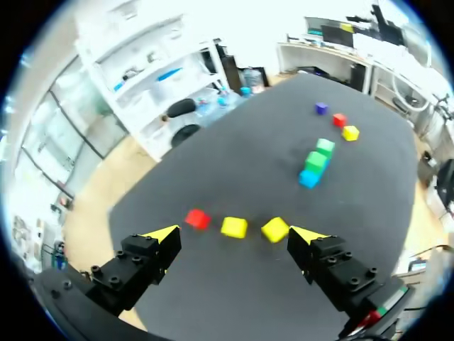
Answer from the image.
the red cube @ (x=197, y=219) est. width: 4.9 centimetres.
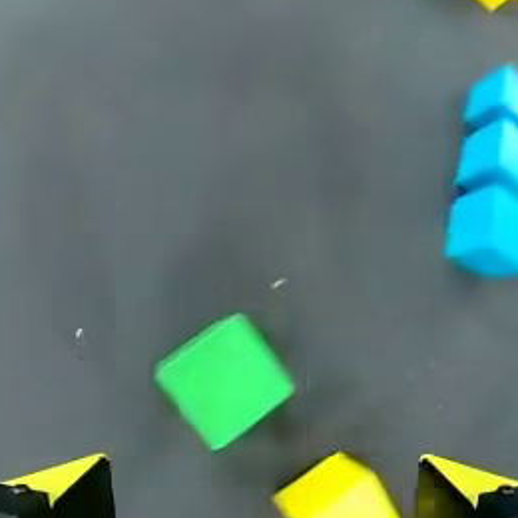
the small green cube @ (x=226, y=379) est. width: 3.3 centimetres.
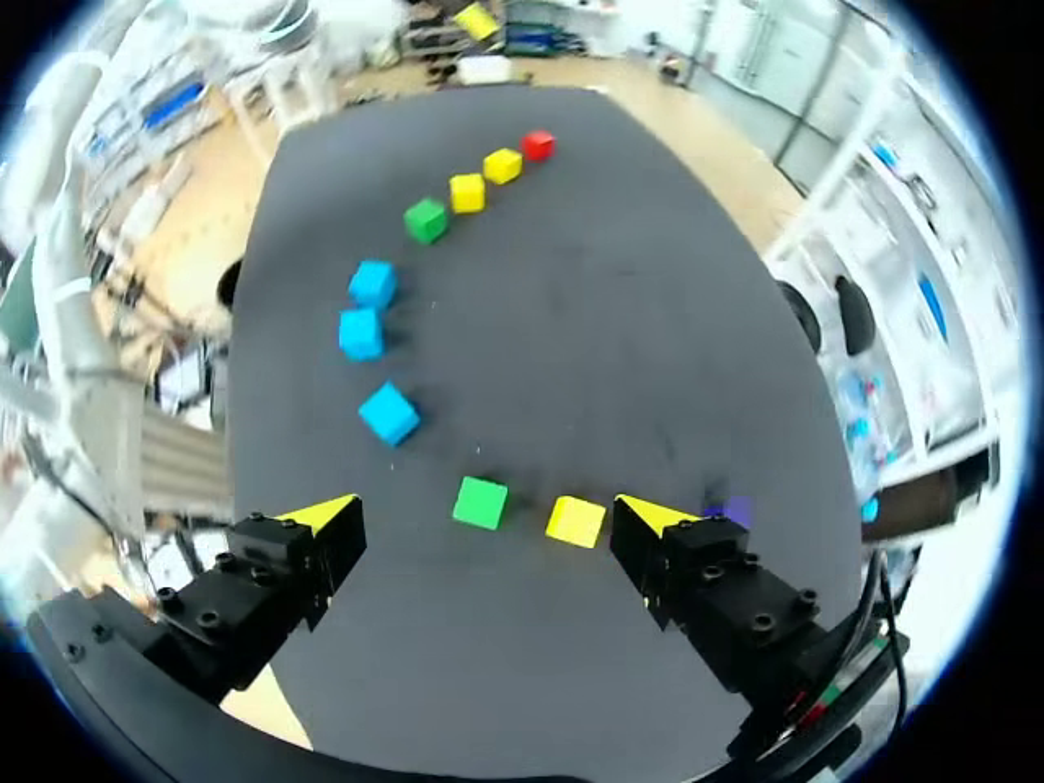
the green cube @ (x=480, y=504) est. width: 3.1 centimetres.
